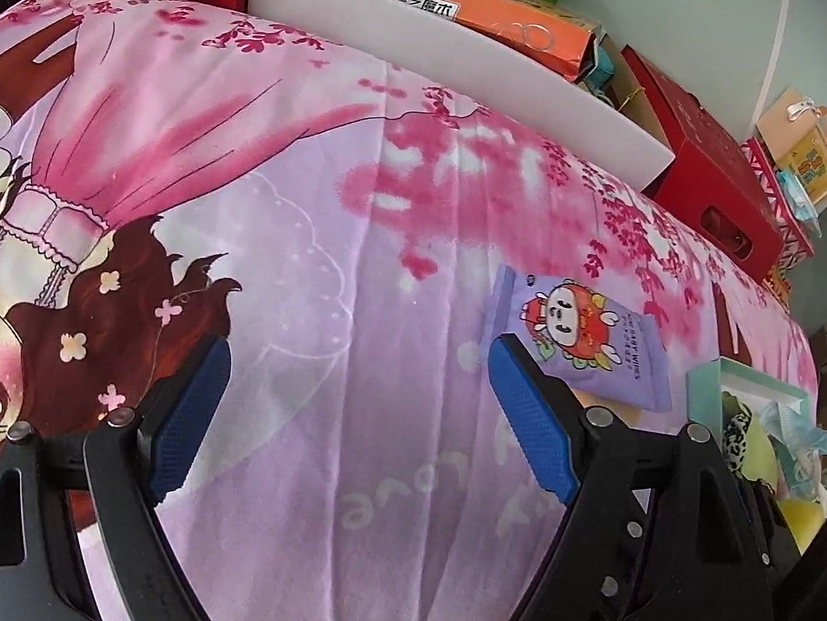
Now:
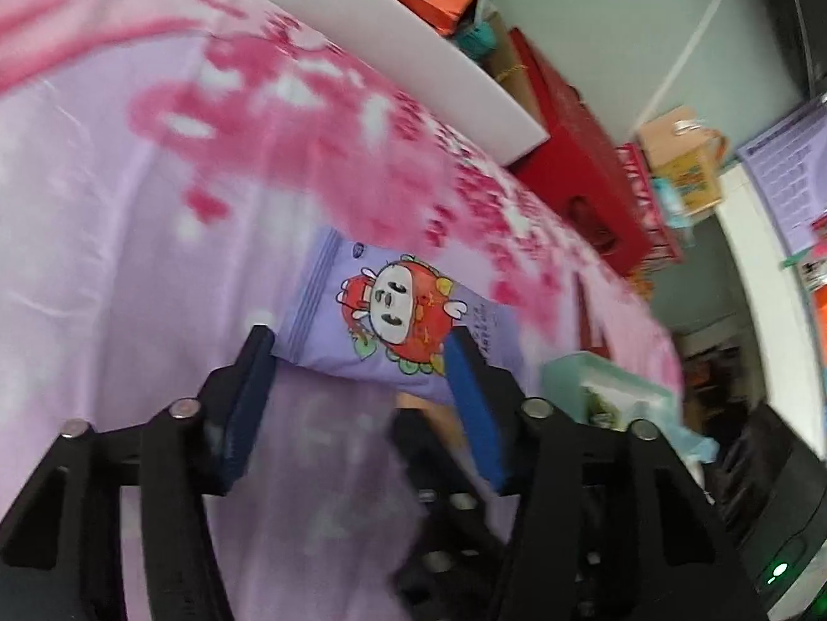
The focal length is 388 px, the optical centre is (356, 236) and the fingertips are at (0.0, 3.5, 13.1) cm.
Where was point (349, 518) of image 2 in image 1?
[532, 506]
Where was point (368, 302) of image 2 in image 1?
[544, 317]
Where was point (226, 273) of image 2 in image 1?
[443, 316]
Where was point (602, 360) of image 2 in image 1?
[740, 365]
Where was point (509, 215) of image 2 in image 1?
[652, 239]
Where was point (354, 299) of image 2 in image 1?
[533, 315]
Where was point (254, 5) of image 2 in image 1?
[408, 81]
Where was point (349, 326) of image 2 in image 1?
[532, 336]
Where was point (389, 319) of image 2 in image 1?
[561, 328]
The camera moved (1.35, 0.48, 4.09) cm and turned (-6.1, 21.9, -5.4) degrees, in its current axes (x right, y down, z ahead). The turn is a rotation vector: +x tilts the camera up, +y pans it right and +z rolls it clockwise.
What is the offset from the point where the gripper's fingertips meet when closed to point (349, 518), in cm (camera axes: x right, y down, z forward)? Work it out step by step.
Same point in image 1: (532, 506)
Lens distortion: too large to triangulate
Depth by eye ≈ 11.2 cm
Right of the camera ≈ -0.3 cm
Down from the camera ≈ 10.1 cm
From the fingertips = (right, down, depth) - fingertips = (-0.3, 10.1, 11.2) - (0.0, 3.5, 13.1) = (-0.3, 6.6, -1.9) cm
Between the fingers? no
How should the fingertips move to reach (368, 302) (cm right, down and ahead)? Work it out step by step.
Same point in image 1: (544, 317)
Lens distortion: too large to triangulate
Depth by eye ≈ 13.3 cm
Right of the camera = (x - centre x) × depth / focal length = (368 - 356) × 13.3 / 388 = 0.4 cm
Down from the camera = (y - centre y) × depth / focal length = (302 - 236) × 13.3 / 388 = 2.3 cm
From the fingertips = (right, down, depth) - fingertips = (0.4, 2.3, 13.3) - (0.0, 3.5, 13.1) = (0.4, -1.2, 0.2) cm
Between the fingers? maybe
